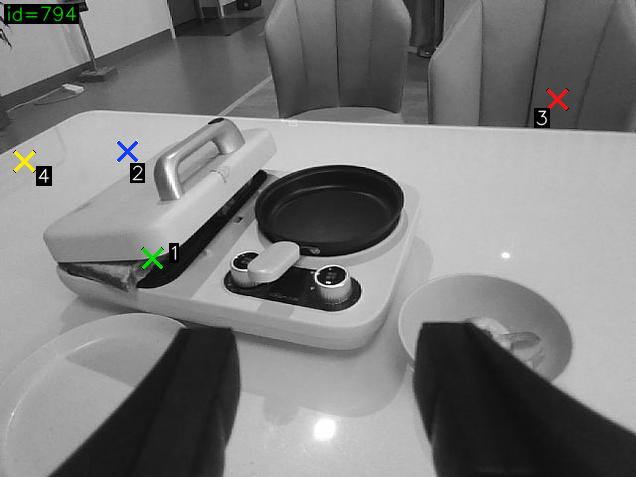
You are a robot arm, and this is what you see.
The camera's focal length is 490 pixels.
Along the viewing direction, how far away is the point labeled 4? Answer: 35.7 inches.
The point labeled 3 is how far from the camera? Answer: 46.6 inches.
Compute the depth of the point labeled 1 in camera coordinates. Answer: 18.9 inches.
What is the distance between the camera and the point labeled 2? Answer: 35.6 inches.
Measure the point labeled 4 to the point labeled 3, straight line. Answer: 45.9 inches.
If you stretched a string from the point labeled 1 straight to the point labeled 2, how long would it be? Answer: 19.4 inches.
